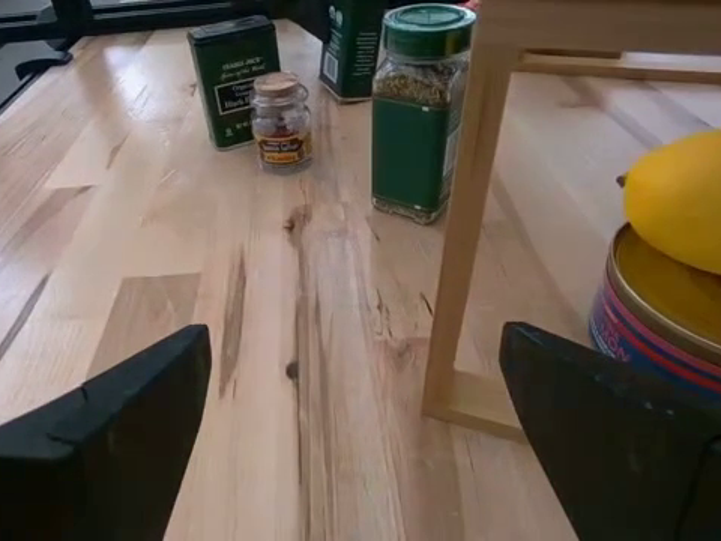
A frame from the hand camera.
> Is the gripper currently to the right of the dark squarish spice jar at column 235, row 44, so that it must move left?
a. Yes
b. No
a
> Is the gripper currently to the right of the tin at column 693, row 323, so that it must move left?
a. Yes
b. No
b
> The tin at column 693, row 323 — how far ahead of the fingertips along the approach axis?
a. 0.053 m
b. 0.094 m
a
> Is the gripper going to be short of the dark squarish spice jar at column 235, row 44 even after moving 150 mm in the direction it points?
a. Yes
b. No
a
